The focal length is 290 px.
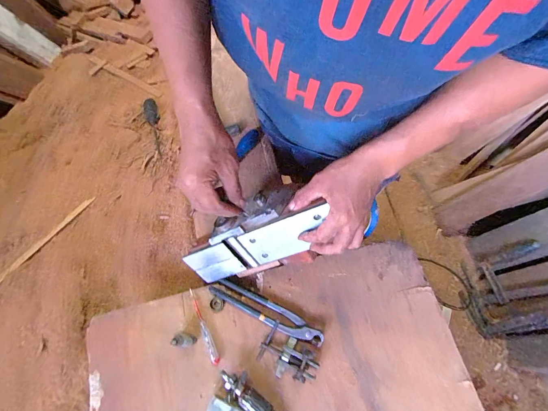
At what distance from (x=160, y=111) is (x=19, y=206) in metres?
0.47

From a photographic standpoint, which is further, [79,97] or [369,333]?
[79,97]

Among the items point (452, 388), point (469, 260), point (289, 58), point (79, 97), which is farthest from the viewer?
point (469, 260)

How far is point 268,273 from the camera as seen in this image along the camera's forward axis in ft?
1.85

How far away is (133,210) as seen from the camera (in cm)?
75.0

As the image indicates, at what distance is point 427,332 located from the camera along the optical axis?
51.7cm

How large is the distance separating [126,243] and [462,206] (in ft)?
4.01

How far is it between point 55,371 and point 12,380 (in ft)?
0.34

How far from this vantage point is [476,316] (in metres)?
1.17

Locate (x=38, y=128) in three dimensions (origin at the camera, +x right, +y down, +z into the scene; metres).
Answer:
(-0.778, -0.255, 0.969)

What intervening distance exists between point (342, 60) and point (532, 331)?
1225mm

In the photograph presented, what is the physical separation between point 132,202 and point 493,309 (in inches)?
51.97

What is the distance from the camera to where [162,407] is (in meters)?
0.51

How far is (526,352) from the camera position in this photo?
1.09 m

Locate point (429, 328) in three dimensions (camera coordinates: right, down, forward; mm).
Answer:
(275, 217, 519)

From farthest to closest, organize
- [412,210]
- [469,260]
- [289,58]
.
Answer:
[412,210], [469,260], [289,58]

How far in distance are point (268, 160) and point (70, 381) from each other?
587mm

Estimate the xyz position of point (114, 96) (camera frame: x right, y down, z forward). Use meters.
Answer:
(-0.527, -0.359, 0.969)

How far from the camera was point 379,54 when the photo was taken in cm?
26.9

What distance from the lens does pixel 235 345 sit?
52.7cm

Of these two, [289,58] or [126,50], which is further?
[126,50]

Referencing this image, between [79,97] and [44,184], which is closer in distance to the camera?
[44,184]

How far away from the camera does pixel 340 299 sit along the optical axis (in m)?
0.54
